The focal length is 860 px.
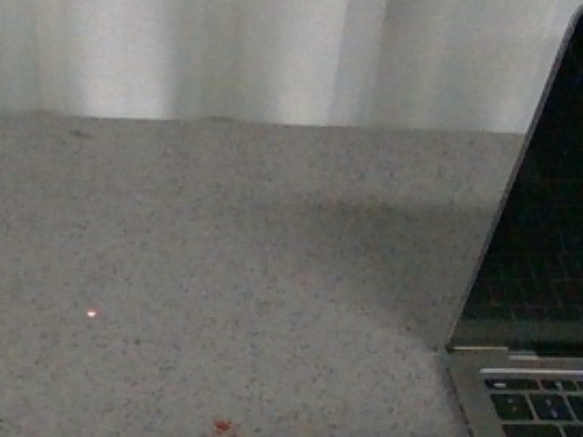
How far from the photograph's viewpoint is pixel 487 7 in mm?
632

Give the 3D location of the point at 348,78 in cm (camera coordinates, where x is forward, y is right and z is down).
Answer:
(62.9, 4.0, -10.3)

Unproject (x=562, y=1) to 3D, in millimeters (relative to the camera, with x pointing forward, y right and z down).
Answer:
(607, 185, -151)

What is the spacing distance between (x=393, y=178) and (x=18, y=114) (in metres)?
0.278

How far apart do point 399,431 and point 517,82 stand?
0.326m

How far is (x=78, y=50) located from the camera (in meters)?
0.592

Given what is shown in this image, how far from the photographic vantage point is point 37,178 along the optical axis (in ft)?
1.803

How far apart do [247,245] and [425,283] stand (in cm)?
10.5

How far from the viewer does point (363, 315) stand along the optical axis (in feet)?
1.576

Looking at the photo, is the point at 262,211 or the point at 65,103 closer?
the point at 262,211

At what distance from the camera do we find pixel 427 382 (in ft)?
1.467

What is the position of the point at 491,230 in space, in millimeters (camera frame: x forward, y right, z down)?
(400, 88, 5)

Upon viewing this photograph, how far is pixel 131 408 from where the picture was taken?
15.96 inches

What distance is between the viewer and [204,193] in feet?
1.830

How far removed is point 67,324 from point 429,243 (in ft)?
0.747

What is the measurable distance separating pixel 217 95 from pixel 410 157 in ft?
0.492

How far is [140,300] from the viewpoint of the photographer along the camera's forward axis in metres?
0.465

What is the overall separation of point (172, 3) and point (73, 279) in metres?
0.217

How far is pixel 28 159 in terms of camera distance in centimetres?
56.8
